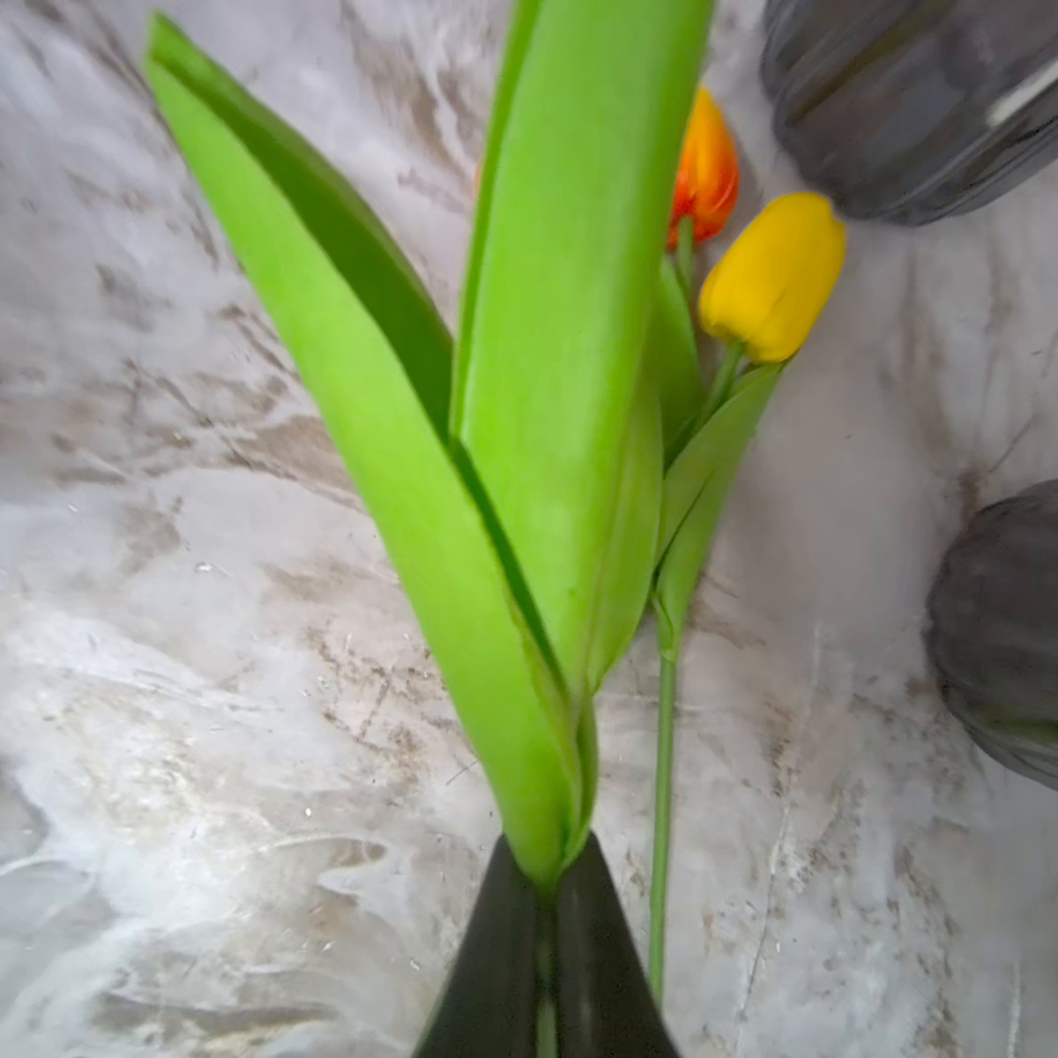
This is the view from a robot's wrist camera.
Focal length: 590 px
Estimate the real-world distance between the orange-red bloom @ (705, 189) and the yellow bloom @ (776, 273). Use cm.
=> 3.1 centimeters.
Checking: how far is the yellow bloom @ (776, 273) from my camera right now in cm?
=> 16.1 centimeters.
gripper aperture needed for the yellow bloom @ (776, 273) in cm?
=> 3.0 centimeters.
